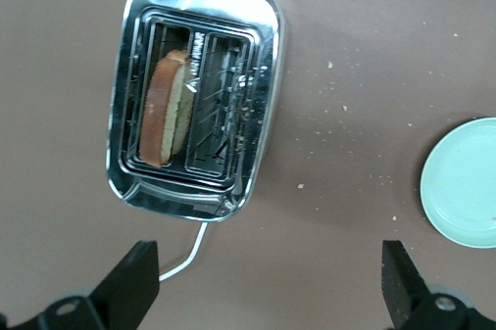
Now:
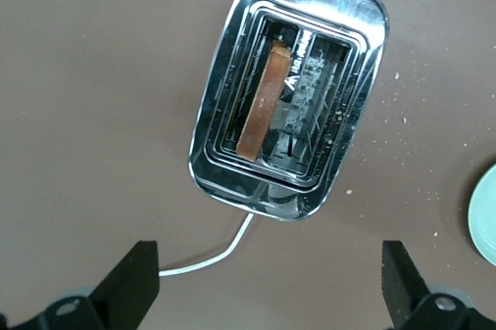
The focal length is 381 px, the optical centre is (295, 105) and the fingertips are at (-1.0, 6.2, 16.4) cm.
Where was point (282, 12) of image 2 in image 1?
[173, 17]
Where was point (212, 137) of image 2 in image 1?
[125, 148]
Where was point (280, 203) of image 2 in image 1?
[202, 204]
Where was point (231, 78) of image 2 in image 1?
[135, 88]
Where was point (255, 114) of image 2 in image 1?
[146, 120]
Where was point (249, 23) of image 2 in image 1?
[143, 33]
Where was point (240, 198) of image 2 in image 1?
[162, 204]
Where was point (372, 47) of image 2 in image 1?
[264, 40]
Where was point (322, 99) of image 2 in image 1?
[231, 97]
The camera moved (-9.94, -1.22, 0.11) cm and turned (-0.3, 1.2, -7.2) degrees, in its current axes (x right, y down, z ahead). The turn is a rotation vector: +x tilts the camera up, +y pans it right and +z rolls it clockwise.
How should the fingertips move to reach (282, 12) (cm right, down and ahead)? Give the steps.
Same point in image 1: (173, 17)
Lens distortion: small
Without the rotation = (173, 17) rotated by (0.3, -1.2, 7.2) degrees = (176, -1)
Disparity in x = 176 - 282 = -106 px
Pixels from centre = 176 - 295 = -119 px
Depth = (focal length × move right - pixels from centre × move ahead) / disparity = (381 × (-9.94) - (-119) × 0.11) / (-106) = (-3787.14 - (-13.09)) / (-106) = -3774.05 / (-106) = 35.6 cm
Right of the camera = (x - centre x) × depth / focal length = (282 - 295) × 35.6 / 381 = -1.2 cm
Down from the camera = (y - centre y) × depth / focal length = (12 - 105) × 35.6 / 381 = -8.7 cm
From the fingertips = (right, down, depth) - fingertips = (-1.2, -8.7, 35.6) - (-1.0, 6.2, 16.4) = (-0.2, -14.9, 19.2) cm
If I closed now, would that point be between the fingertips? no
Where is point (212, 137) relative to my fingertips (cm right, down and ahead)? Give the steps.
Same point in image 1: (125, 148)
Lens distortion: small
Without the rotation = (125, 148) rotated by (0.3, -1.2, 7.2) degrees = (111, 124)
Disparity in x = 111 - 212 = -101 px
Pixels from centre = 111 - 295 = -184 px
Depth = (focal length × move right - pixels from centre × move ahead) / disparity = (381 × (-9.94) - (-184) × 0.11) / (-101) = (-3787.14 - (-20.24)) / (-101) = -3766.9 / (-101) = 37.3 cm
Right of the camera = (x - centre x) × depth / focal length = (212 - 295) × 37.3 / 381 = -8.1 cm
Down from the camera = (y - centre y) × depth / focal length = (137 - 105) × 37.3 / 381 = 3.1 cm
From the fingertips = (right, down, depth) - fingertips = (-8.1, 3.1, 37.3) - (-1.0, 6.2, 16.4) = (-7.1, -3.1, 20.9) cm
If I closed now, would that point be between the fingertips? no
